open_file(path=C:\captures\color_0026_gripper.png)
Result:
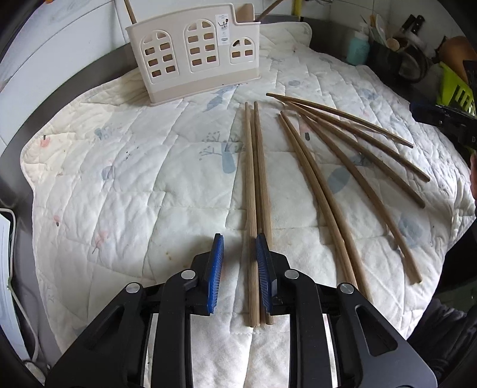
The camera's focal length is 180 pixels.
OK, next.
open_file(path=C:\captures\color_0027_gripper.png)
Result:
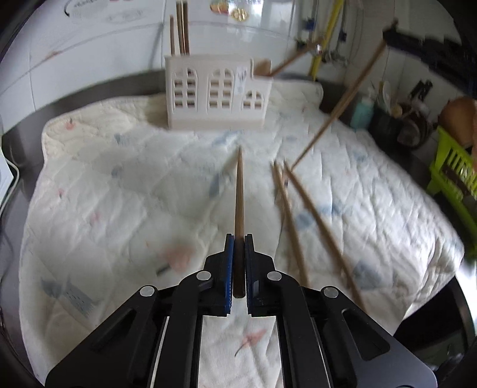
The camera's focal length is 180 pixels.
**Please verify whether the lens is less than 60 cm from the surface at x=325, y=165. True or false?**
true

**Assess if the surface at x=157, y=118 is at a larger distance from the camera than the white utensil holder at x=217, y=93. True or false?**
true

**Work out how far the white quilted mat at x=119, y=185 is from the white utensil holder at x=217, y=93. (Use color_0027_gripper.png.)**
~21.4 cm

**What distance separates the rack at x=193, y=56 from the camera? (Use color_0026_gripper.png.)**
~20.3 cm

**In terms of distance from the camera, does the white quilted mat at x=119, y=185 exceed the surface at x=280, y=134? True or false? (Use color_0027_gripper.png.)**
false

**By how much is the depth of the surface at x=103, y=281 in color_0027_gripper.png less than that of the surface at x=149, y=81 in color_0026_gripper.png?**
9.7 cm

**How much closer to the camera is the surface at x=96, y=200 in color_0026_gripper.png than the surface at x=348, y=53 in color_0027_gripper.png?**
30.2 cm

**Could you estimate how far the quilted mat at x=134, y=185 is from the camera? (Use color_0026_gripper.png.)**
~16.4 cm

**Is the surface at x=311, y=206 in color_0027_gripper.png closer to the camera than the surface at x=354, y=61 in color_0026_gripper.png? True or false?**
true

